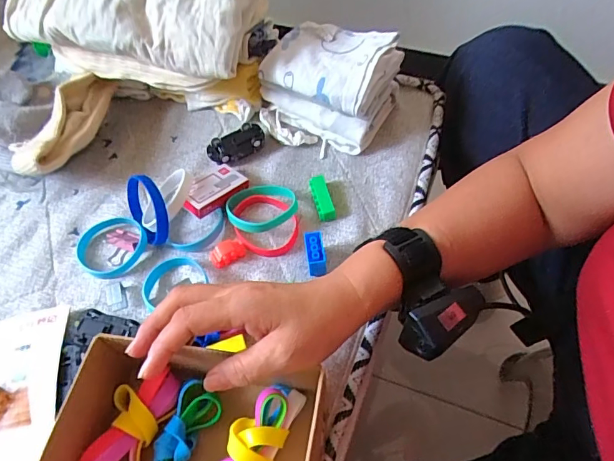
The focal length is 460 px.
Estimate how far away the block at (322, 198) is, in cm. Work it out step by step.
Edges: (314, 176), (329, 221)
True size ~ 4.9 cm
Size in the image = sqrt((329 - 314)**2 + (221 - 176)**2) = 47 px
Depth = focal length * true size / size in the image = 460 * 4.9 / 47 = 48.0 cm
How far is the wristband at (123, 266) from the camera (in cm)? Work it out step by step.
Edges: (76, 246), (148, 246)
True size ~ 7.2 cm
Size in the image = 148 - 76 = 72 px
Depth = focal length * true size / size in the image = 460 * 7.2 / 72 = 46.0 cm
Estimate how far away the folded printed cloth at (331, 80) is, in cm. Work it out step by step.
Edges: (260, 88), (398, 88)
True size ~ 15.0 cm
Size in the image = 398 - 260 = 138 px
Depth = focal length * true size / size in the image = 460 * 15.0 / 138 = 50.0 cm
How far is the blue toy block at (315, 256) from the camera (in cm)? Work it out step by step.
Edges: (311, 231), (319, 276)
True size ~ 4.3 cm
Size in the image = sqrt((319 - 311)**2 + (276 - 231)**2) = 46 px
Depth = focal length * true size / size in the image = 460 * 4.3 / 46 = 43.0 cm
